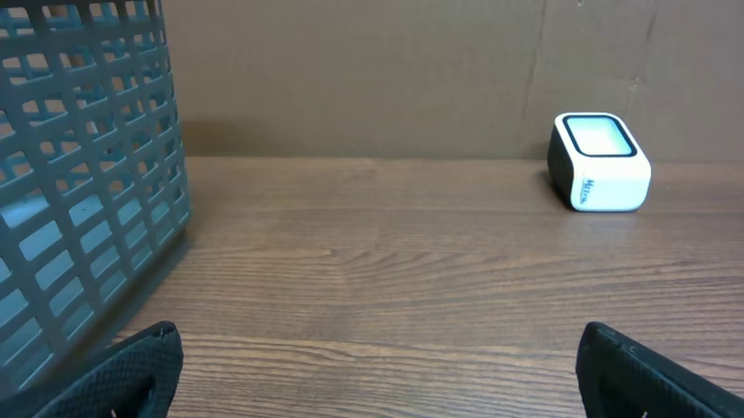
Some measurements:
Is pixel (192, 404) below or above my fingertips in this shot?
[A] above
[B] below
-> [B]
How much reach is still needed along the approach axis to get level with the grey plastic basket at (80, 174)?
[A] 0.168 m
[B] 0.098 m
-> [A]
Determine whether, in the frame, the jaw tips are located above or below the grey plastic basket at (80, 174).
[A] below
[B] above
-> [A]
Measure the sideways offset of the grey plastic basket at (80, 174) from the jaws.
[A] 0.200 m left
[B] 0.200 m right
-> [A]
